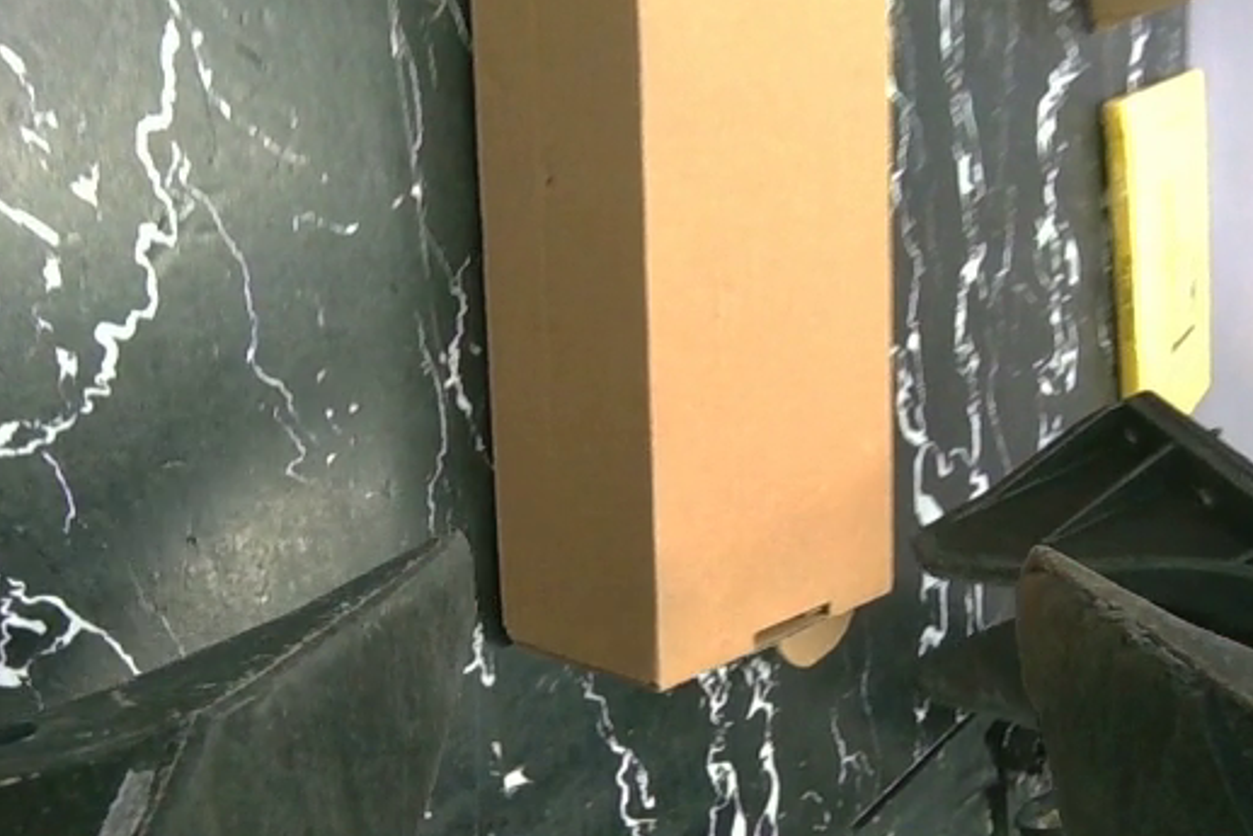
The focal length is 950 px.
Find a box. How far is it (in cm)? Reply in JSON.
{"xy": [679, 15], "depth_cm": 18.5}
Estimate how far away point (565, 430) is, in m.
0.20
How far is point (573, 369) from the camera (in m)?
0.20
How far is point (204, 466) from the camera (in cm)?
17.2
